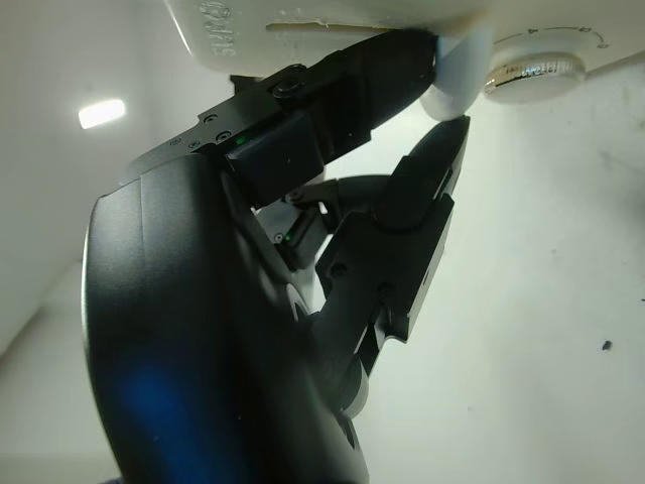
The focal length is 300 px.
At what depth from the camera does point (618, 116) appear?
0.578 feet
